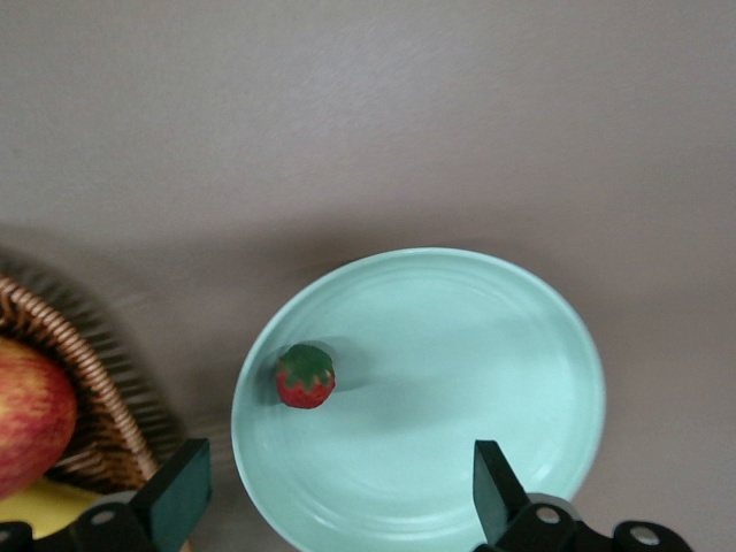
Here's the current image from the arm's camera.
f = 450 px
Question: With sorted(objs, key=lambda o: -o.x), would the red-yellow apple appear before or after a detection at the image's centre column?
Answer: after

Question: To set a cup down right next to the red-yellow apple, which side of the image should it go on, left or right?
Answer: left

